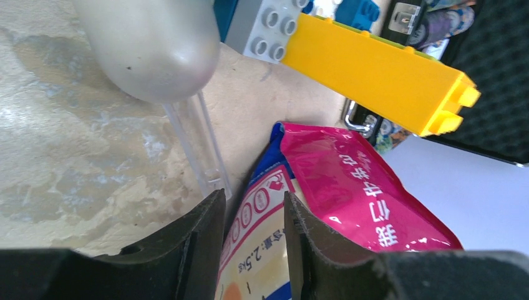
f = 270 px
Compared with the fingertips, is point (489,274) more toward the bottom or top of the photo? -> Bottom
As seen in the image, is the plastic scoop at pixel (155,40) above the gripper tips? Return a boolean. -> True
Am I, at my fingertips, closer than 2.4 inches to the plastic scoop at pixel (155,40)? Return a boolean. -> False
